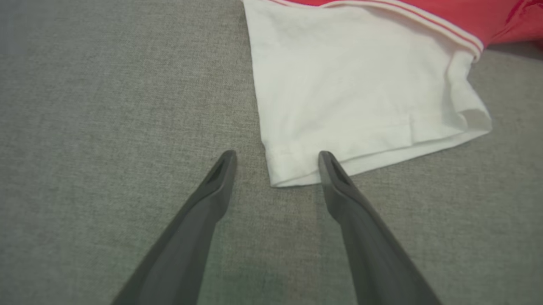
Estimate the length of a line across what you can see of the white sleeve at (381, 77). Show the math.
Real size ≈ 13.3 cm
Edges: (255, 95), (471, 65)
Size in pixels = √((471 - 255)² + (95 - 65)²) = 218 px
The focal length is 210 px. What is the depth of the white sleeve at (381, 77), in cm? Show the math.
Distance from the camera = focal length × real size / size in pixels = 210 × 13.3 / 218 = 12.8 cm
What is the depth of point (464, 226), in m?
0.098
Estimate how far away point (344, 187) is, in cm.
8.3
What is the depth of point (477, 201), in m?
0.102
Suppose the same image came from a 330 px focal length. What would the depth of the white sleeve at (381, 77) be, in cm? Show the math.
Distance from the camera = focal length × real size / size in pixels = 330 × 13.3 / 218 = 20.1 cm
